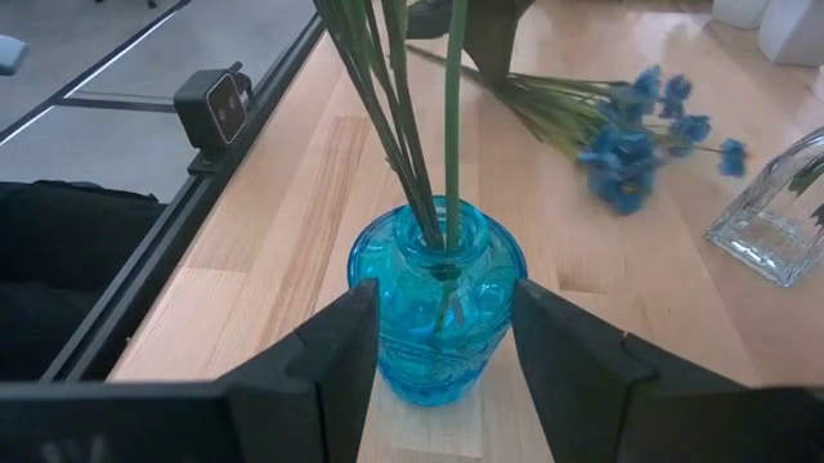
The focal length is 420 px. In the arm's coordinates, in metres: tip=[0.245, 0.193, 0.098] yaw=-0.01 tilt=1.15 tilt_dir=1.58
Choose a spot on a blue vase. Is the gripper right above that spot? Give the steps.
Blue vase: at (435, 299)
Going straight down, the gripper lands at: (448, 346)
Error right in the image ≈ -0.003 m
Error up in the image ≈ 0.011 m
Image right, in the arm's axes = (cos(yaw), sin(yaw)) = (cos(-0.01), sin(-0.01)) = (1.000, -0.010)
Image up, in the arm's axes = (-sin(yaw), cos(yaw)) = (0.010, 1.000)
Move = error right * image right + error up * image up = -0.003 * (1.000, -0.010) + 0.011 * (0.010, 1.000) = (-0.003, 0.011) m
New position = tip + move = (0.245, 0.193) + (-0.003, 0.011) = (0.242, 0.204) m
Distance to move = sqrt((-0.003)^2 + 0.011^2) = 0.011 m
Lined up (within 0.02 m)? 0.011 < 0.02, so yes
